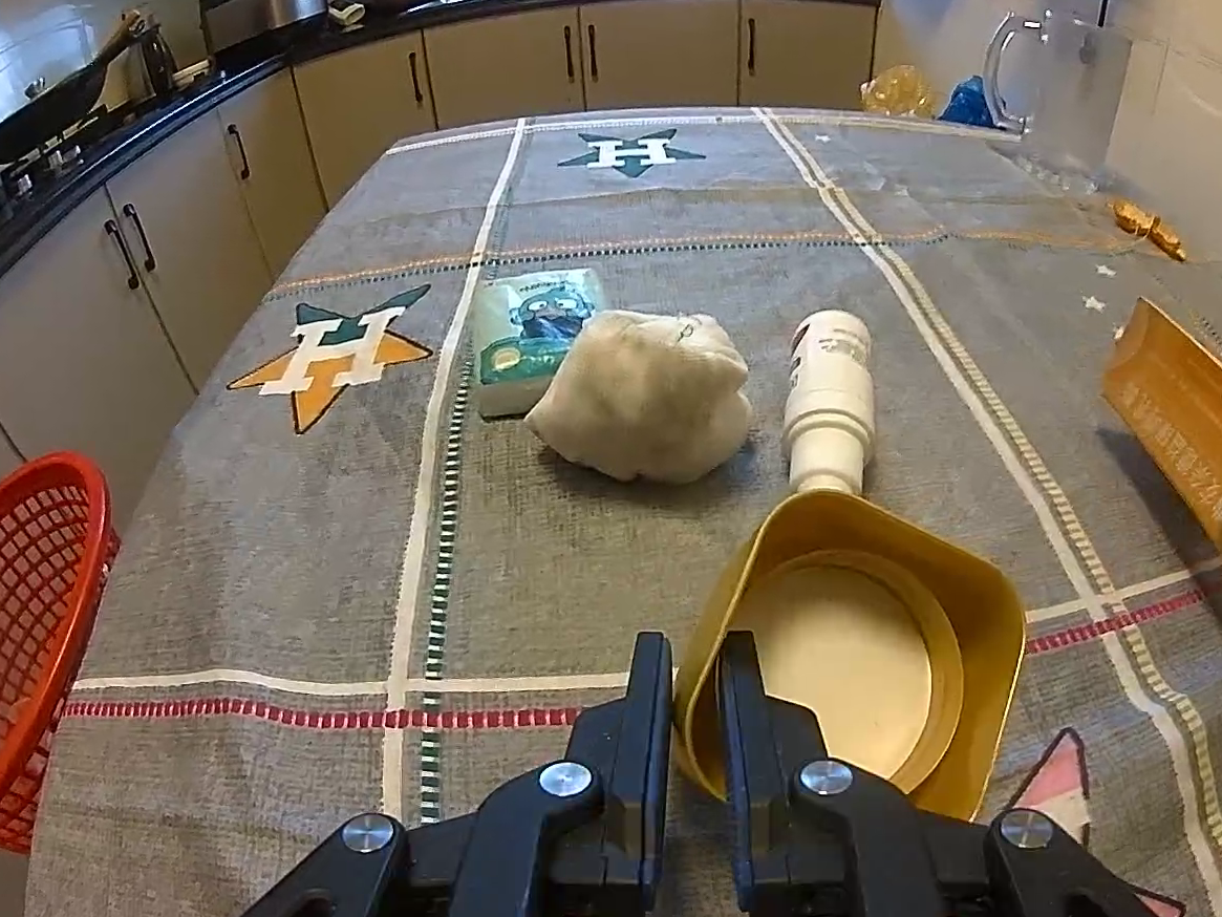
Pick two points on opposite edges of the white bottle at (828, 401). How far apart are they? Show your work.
Actual size ~ 2.9 cm
Edge pixels: (786, 400), (875, 403)
Apparent size = sqrt((875 - 786)**2 + (403 - 400)**2) = 89 px
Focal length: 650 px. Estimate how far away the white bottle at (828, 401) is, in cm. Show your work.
Distance from the camera = focal length * actual size / apparent size = 650 * 2.9 / 89 = 21.2 cm
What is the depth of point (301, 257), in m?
0.324
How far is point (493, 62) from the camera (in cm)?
121.6
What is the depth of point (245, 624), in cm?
16.0
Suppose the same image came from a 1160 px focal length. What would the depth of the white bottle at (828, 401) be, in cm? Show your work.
Distance from the camera = focal length * actual size / apparent size = 1160 * 2.9 / 89 = 37.8 cm
